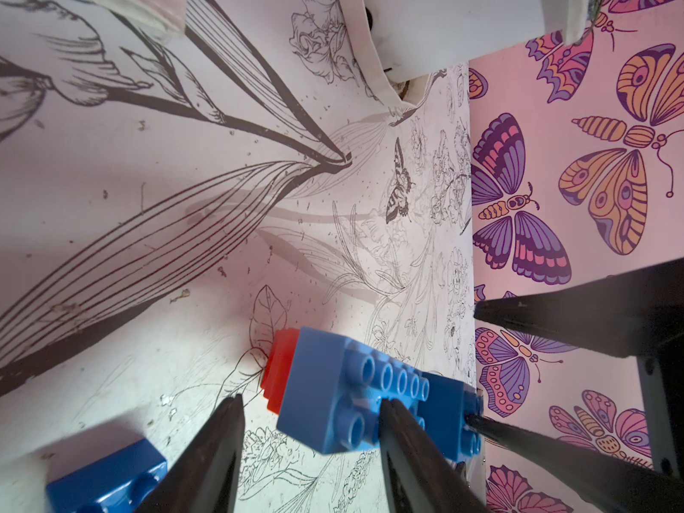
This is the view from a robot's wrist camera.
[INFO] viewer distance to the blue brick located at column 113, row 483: 0.095 m.
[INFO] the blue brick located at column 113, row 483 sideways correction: 0.066 m left.
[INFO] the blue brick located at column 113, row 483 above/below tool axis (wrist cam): 0.019 m down.
